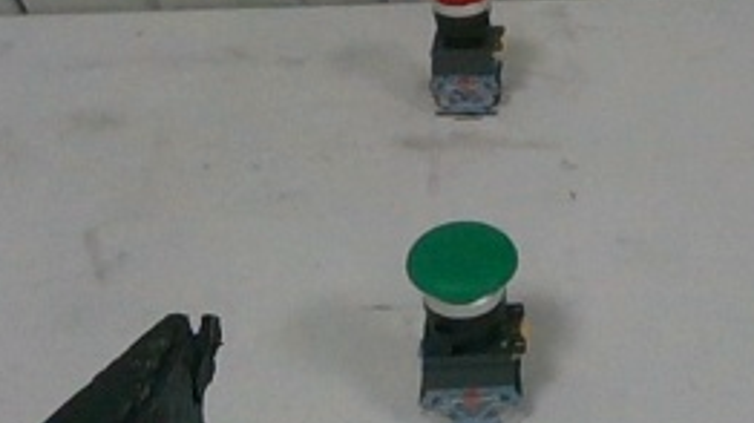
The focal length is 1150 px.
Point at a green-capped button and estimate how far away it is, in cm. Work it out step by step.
Location: (459, 263)
Endpoints: (407, 263), (516, 263)
Size in the image = 516 - 407 = 109 px
Real size ≈ 3.7 cm
Distance = focal length × real size / size in the image = 1150 × 3.7 / 109 = 39.0 cm
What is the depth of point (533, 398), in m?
0.434
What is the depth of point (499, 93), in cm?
59.9
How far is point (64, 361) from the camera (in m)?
0.458
